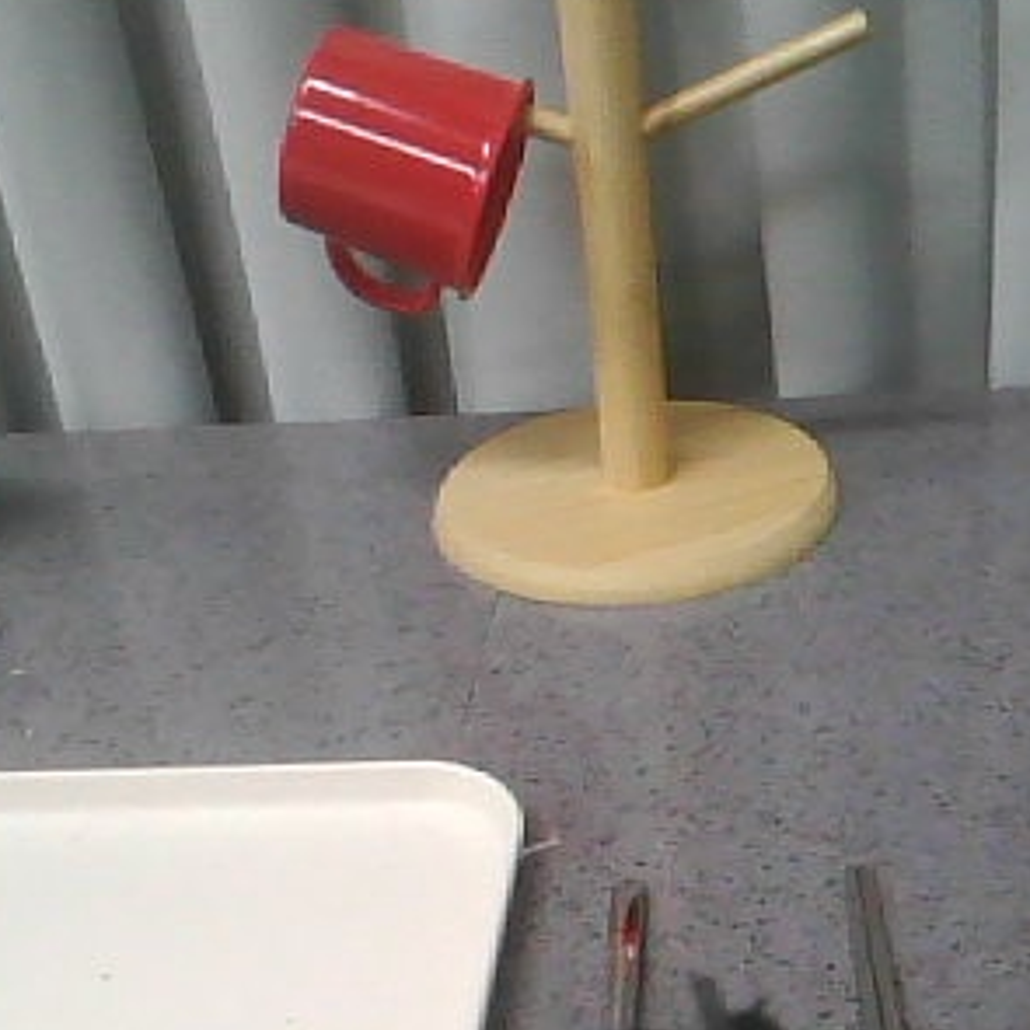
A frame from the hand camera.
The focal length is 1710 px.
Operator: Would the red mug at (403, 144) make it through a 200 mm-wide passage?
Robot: Yes.
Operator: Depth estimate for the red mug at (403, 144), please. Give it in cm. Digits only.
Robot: 54.8
